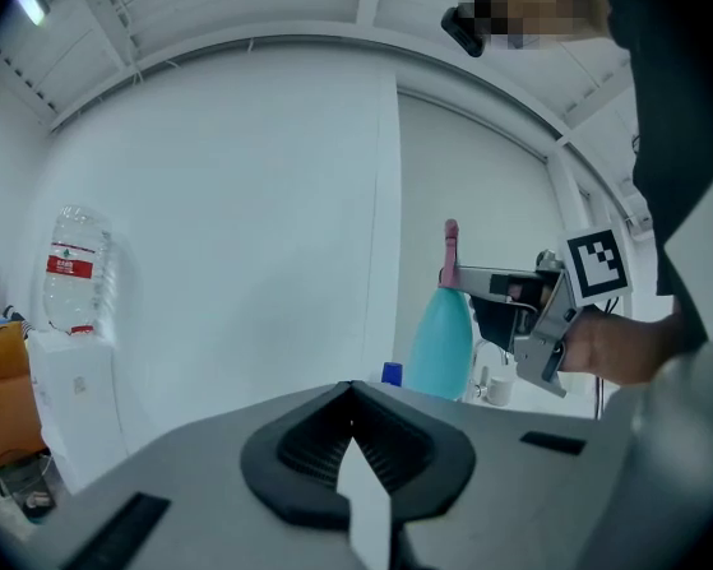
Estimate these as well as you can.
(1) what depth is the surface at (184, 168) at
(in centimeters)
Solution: approx. 52.9 cm
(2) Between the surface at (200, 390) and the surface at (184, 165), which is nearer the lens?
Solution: the surface at (200, 390)
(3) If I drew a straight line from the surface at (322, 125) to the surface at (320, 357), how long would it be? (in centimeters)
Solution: approx. 88.0 cm
